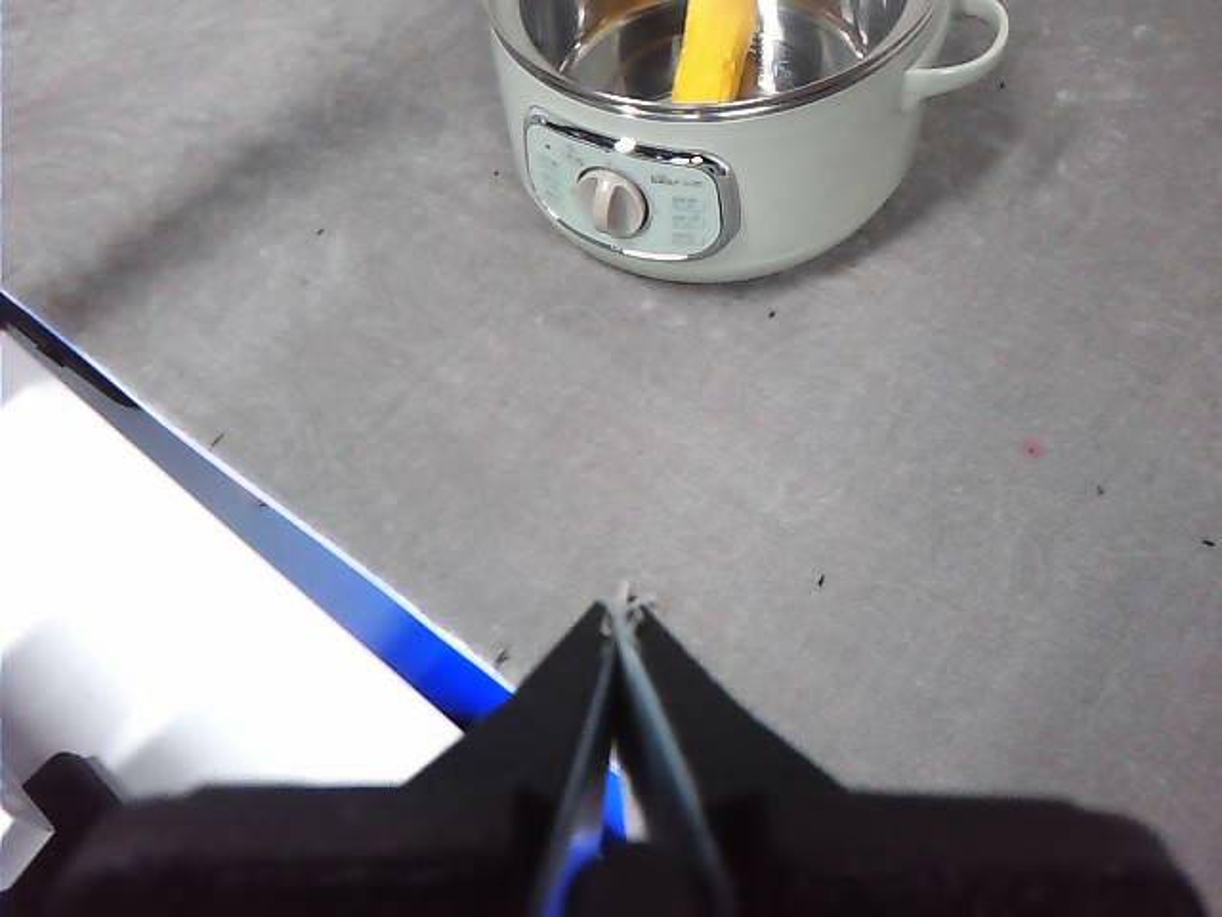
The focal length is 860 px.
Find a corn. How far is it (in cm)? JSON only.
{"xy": [716, 46], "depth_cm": 49.5}
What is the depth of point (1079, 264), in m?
0.498
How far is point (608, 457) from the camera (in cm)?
46.8
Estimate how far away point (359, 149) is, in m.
0.591
